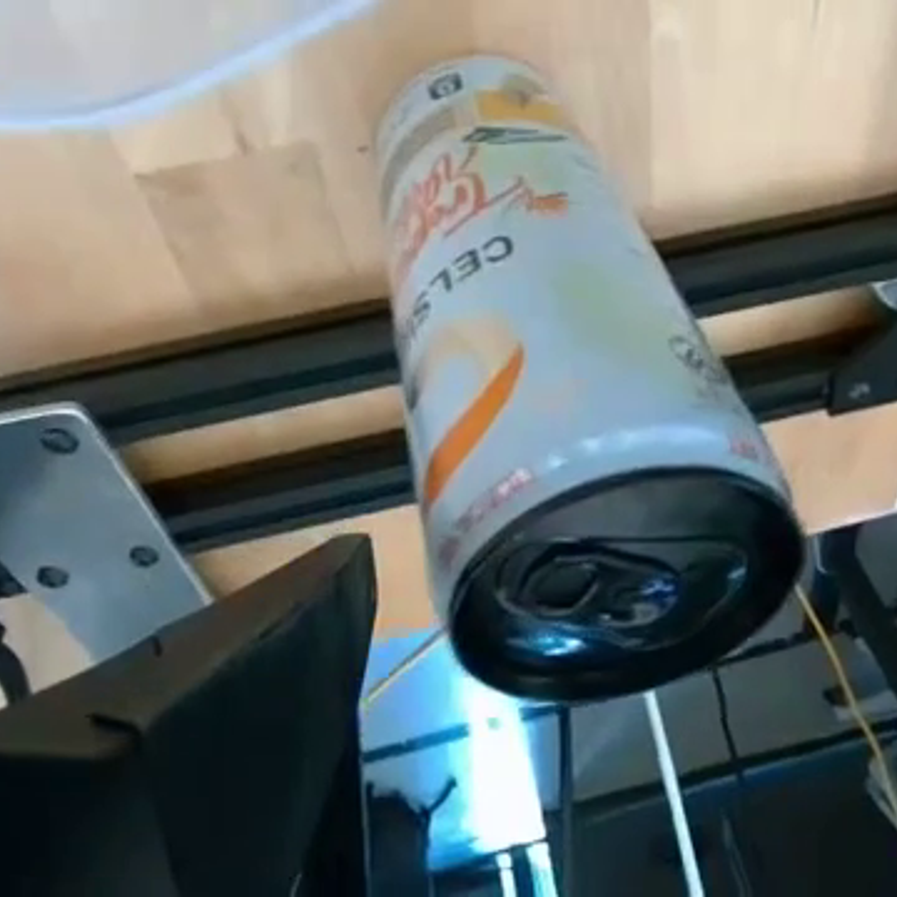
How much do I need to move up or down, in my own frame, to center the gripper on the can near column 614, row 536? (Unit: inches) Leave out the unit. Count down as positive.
-0.4
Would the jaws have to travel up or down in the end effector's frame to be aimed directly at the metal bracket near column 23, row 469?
down
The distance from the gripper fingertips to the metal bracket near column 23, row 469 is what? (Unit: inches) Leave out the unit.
8.5
